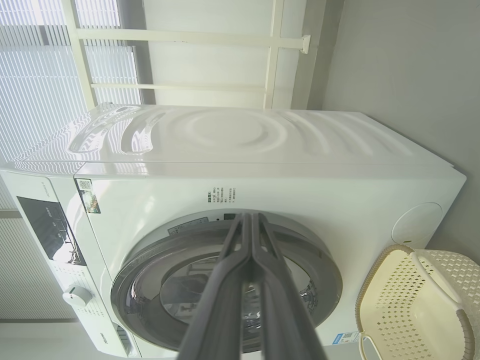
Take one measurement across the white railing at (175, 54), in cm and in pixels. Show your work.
Physical size ≈ 92.8 cm
Edges: (73, 54), (277, 54)
Apparent size = 277 - 73 = 204 px
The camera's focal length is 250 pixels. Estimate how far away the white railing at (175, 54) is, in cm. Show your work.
Distance = focal length * physical size / apparent size = 250 * 92.8 / 204 = 113.7 cm
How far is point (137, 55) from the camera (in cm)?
118.6
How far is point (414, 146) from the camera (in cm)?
56.1
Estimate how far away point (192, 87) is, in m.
1.247
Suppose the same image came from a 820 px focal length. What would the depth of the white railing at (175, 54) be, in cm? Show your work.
Distance = focal length * physical size / apparent size = 820 * 92.8 / 204 = 373.0 cm
